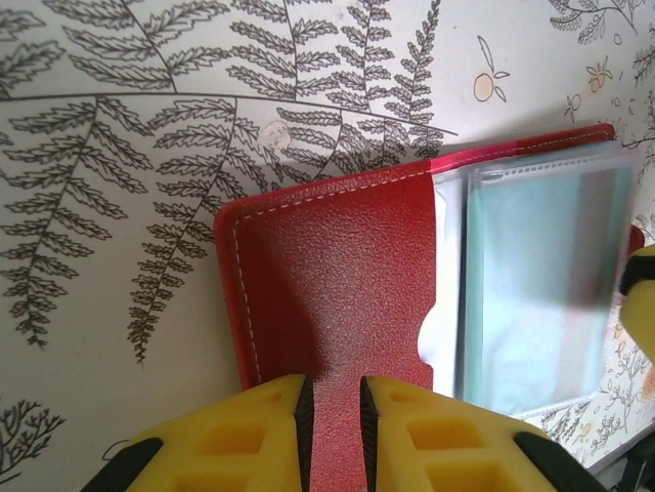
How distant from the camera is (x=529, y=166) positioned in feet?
0.37

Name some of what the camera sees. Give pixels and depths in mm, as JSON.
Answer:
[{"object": "red cover", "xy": [338, 267], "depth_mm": 97}]

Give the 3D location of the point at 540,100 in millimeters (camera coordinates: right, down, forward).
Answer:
(70, -48, 132)

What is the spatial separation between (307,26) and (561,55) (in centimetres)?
9.6

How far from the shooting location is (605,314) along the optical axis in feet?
0.46

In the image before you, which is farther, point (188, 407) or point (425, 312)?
point (425, 312)

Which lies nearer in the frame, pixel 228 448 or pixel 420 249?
pixel 228 448

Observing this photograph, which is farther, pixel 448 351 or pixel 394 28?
pixel 448 351

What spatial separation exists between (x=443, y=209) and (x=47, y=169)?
0.297ft

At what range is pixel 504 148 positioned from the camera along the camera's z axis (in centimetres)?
12.0

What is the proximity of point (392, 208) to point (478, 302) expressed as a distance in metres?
0.04

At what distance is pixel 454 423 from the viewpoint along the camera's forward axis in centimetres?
6.9

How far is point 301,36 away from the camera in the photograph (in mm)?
83

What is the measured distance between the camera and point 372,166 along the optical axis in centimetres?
10.1

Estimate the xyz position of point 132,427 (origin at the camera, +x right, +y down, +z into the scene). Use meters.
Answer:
(-0.043, 0.039, 0.085)

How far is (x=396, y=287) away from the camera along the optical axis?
0.356ft

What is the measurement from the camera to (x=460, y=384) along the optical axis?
13.5 centimetres
